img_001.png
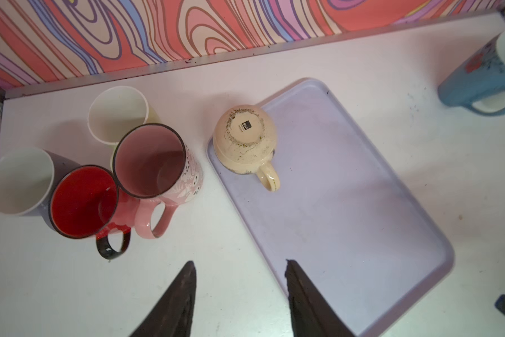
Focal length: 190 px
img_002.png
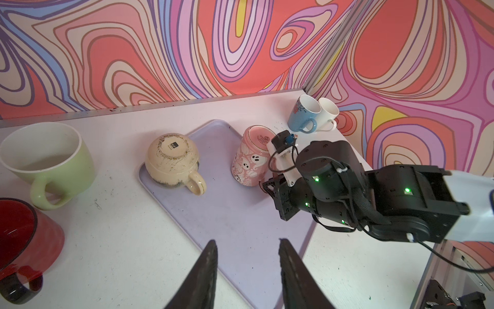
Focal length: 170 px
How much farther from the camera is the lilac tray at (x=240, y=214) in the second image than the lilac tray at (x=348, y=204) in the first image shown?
2.5 inches
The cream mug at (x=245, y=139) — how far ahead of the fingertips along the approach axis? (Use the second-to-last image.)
7.3 inches
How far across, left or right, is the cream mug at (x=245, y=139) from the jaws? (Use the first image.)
0.4 inches right
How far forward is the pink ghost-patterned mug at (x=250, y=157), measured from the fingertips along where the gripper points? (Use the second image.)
10.2 inches
